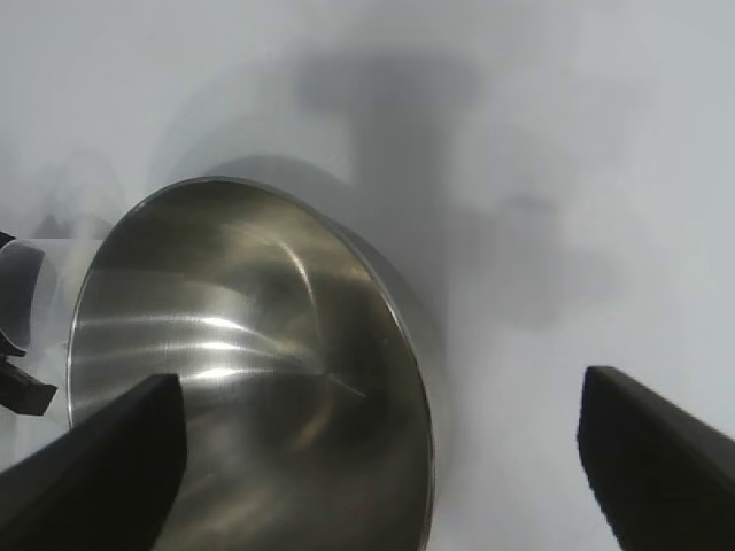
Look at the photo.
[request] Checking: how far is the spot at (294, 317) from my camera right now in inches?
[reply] About 12.6 inches.
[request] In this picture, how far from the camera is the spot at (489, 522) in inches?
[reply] About 10.8 inches.
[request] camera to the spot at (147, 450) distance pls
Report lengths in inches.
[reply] About 4.1 inches.
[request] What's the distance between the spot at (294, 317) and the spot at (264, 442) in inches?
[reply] About 2.8 inches.
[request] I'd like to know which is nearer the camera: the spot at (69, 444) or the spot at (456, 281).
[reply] The spot at (69, 444).
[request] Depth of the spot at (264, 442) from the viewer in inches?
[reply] About 12.7 inches.
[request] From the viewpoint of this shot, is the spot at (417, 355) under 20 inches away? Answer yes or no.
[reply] Yes.
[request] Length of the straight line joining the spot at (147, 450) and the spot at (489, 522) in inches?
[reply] About 8.4 inches.
